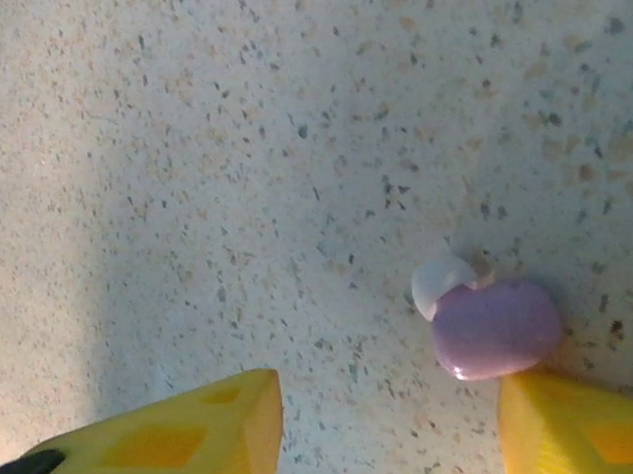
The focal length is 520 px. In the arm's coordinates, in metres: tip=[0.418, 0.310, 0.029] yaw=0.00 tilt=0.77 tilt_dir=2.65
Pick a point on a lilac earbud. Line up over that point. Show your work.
Lilac earbud: at (493, 330)
Going straight down, the gripper lands at: (438, 367)
Error right in the picture ≈ 0.015 m
Error up in the picture ≈ 0.013 m
Picture right, in the arm's axes = (cos(yaw), sin(yaw)) = (cos(0.00), sin(0.00)) = (1.000, 0.000)
Picture up, in the arm's axes = (-sin(yaw), cos(yaw)) = (0.000, 1.000)
Move = error right × picture right + error up × picture up = 0.015 × (1.000, 0.000) + 0.013 × (0.000, 1.000) = (0.015, 0.013) m
Target = tip + move = (0.418, 0.310) + (0.015, 0.013) = (0.433, 0.323) m
Distance to move = √(0.015² + 0.013²) = 0.01985 m
Lined up before the move (within 0.02 m)? 0.01985 < 0.02, so yes
